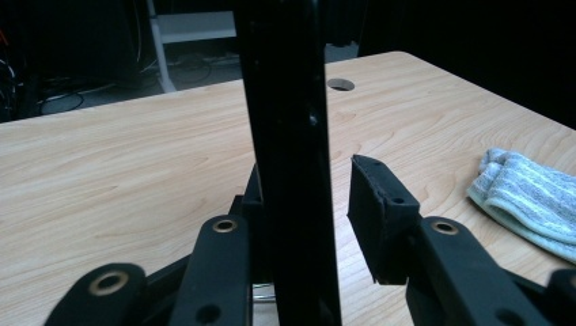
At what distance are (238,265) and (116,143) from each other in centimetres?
35.5

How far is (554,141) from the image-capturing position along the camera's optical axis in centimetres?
43.2

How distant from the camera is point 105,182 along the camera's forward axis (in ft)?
0.994

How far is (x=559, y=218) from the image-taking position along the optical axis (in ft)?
0.943

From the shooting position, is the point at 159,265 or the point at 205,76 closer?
the point at 159,265

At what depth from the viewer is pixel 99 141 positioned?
0.351 meters

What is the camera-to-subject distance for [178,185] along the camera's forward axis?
30.9cm

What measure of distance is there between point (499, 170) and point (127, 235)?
1.207ft

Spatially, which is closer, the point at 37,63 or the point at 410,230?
the point at 410,230

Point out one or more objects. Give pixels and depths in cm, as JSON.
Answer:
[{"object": "cloth", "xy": [530, 189], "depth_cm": 28.7}, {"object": "dark slab", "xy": [288, 169], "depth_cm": 6.3}]

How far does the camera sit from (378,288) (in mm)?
241

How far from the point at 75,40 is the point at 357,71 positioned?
1.444 metres

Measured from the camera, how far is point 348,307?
0.228 meters

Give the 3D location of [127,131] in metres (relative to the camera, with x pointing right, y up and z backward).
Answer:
(-0.204, 0.041, -0.370)

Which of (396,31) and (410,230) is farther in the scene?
(396,31)

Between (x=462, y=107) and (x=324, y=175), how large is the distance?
0.522 meters

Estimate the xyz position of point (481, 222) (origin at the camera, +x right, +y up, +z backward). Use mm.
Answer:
(201, -61, -304)

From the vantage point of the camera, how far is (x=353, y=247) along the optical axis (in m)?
0.269
